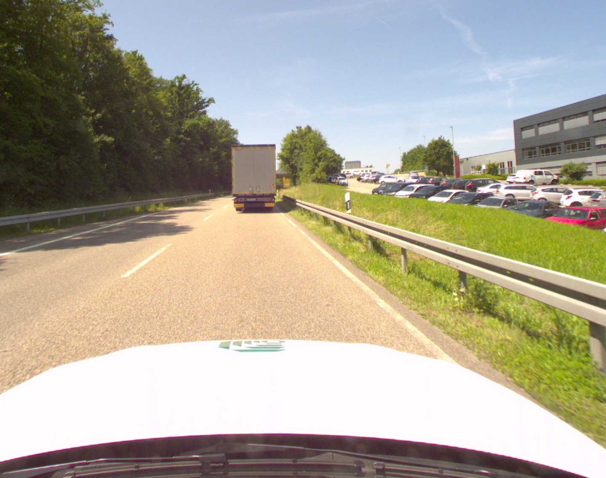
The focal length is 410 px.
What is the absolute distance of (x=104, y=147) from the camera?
3052 cm

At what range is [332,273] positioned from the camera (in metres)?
7.36

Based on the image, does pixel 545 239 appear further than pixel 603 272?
Yes

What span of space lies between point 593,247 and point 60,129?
24724 mm

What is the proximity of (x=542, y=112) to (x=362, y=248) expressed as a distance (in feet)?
228

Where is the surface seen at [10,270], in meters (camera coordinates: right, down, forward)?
(-5.72, 0.64, 7.40)

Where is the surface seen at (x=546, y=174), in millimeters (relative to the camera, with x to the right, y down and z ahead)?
(29750, -8316, 55587)

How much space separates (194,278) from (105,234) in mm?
8564

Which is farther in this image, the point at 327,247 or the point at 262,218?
the point at 262,218

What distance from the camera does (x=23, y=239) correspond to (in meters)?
13.4

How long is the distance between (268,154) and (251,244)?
12747 millimetres

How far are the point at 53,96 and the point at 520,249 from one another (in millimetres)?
22572

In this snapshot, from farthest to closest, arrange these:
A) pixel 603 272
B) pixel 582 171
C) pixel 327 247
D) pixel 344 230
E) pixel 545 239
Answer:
1. pixel 582 171
2. pixel 344 230
3. pixel 545 239
4. pixel 327 247
5. pixel 603 272

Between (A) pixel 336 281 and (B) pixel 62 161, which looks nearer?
(A) pixel 336 281

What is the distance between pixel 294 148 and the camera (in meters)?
76.1

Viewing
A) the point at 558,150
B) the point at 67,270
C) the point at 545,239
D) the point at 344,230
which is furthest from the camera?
the point at 558,150

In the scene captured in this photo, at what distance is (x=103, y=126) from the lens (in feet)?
99.7

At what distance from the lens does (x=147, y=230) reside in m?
14.4

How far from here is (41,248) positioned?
1028 centimetres

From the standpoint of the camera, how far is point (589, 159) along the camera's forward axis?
196ft

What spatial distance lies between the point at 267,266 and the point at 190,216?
48.2 feet

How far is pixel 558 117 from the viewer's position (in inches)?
2526

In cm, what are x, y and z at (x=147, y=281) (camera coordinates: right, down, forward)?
(-253, 69, 645)
